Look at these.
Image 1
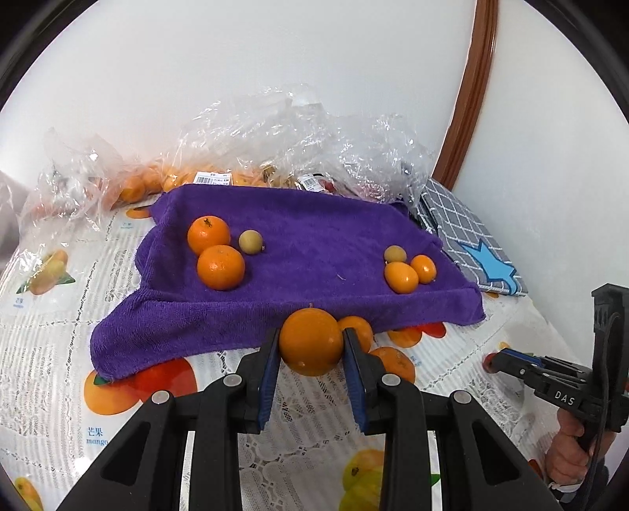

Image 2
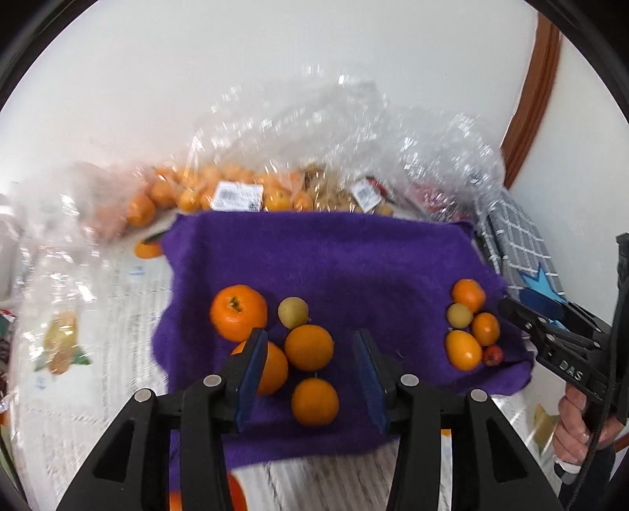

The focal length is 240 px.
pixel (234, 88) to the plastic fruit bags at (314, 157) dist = 14 centimetres
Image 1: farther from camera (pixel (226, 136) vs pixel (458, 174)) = Pixel (458, 174)
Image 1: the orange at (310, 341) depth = 10 centimetres
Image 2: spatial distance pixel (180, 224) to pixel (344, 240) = 17 centimetres
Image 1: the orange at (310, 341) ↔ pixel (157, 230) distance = 17 centimetres
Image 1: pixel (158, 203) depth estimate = 25 centimetres
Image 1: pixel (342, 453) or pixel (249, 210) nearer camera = Pixel (342, 453)
